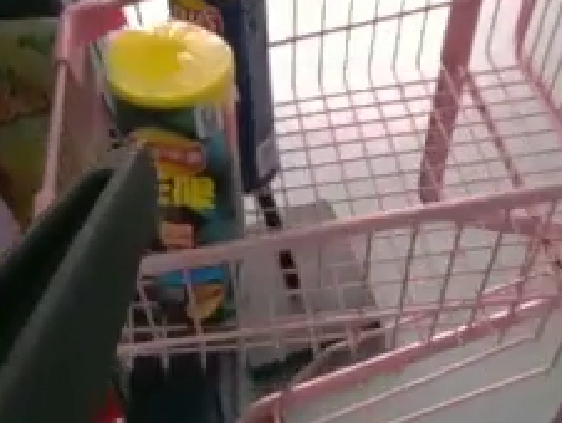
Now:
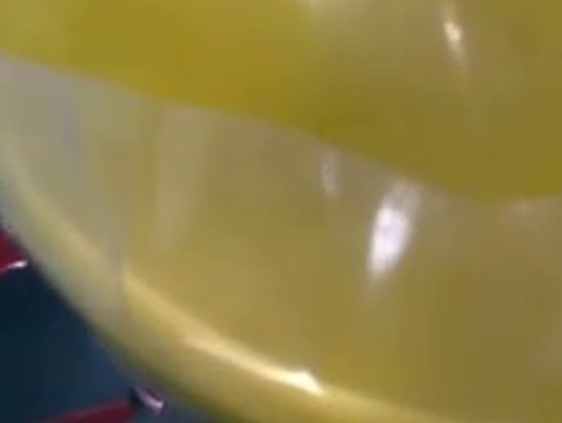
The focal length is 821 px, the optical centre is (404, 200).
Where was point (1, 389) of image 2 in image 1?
out of view
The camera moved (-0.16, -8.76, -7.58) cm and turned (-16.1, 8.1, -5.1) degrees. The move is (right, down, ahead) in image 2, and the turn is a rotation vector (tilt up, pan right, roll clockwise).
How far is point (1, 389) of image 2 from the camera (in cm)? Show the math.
Same point in image 1: out of view, so can't triangulate
Depth by eye ≈ 103.1 cm
